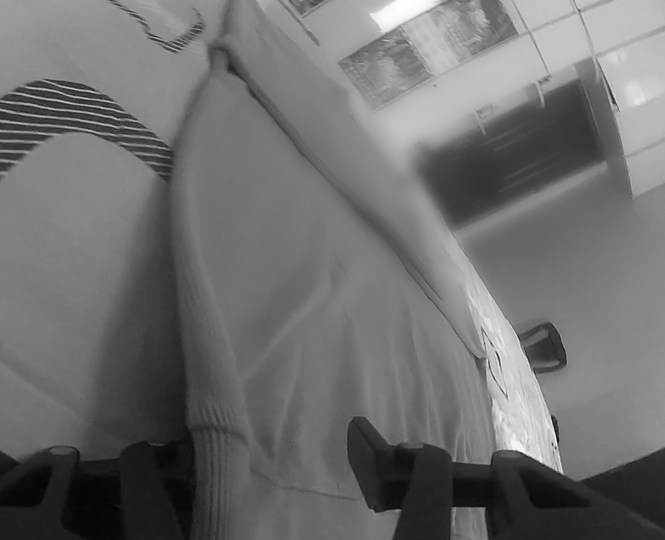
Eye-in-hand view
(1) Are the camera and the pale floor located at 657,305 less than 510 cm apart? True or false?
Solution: true
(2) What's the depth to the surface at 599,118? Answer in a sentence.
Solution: The surface at 599,118 sits about 293 cm away.
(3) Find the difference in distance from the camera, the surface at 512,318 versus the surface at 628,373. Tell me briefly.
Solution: About 76 cm.
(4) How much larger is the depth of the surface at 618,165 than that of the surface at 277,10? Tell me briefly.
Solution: About 249 cm further away.
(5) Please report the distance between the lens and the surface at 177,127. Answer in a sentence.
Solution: Its depth is about 20 cm.
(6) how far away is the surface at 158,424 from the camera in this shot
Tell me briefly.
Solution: Around 12 cm.
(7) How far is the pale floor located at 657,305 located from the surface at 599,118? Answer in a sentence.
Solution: That's roughly 151 cm.
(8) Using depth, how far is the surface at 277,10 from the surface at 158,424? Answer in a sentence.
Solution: They're about 57 cm apart.
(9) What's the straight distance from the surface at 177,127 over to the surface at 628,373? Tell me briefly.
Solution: roughly 297 cm
